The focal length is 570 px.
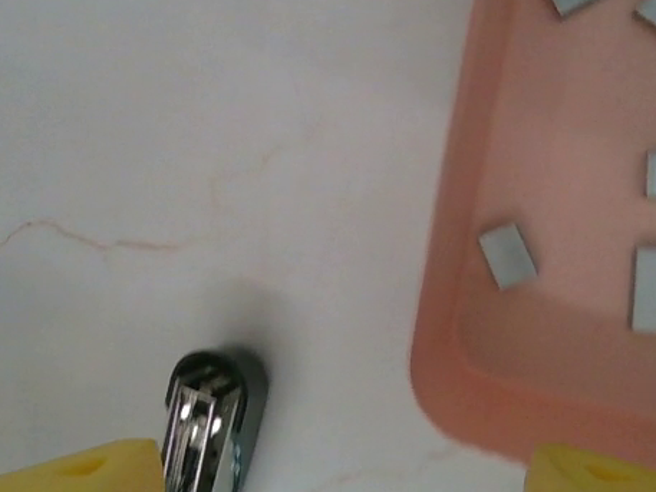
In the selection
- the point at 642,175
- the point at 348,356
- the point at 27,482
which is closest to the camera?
the point at 27,482

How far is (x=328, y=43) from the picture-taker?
0.623 ft

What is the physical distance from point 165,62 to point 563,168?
0.143m

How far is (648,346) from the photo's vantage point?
0.162m

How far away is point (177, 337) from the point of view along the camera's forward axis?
21.1 cm

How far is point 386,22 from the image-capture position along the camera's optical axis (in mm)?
184

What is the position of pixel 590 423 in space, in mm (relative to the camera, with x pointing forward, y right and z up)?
(163, 78, -53)

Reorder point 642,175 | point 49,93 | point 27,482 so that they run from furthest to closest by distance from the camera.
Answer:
point 49,93, point 642,175, point 27,482

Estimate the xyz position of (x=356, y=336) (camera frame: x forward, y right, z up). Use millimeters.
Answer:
(190, 10, -31)

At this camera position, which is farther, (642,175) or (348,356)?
(348,356)

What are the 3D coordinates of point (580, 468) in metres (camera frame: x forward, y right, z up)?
(0.077, 0.036, -0.031)

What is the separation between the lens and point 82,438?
0.226m

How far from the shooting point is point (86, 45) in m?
0.219

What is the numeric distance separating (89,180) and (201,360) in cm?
9.1

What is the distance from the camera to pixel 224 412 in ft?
0.580

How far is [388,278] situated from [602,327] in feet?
0.219

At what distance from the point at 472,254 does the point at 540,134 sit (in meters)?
0.041

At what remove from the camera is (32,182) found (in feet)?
0.750

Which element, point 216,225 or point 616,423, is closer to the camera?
point 616,423

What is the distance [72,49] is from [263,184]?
0.096m

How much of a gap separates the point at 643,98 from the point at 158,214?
0.165m

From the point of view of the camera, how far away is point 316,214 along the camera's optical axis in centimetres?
19.3
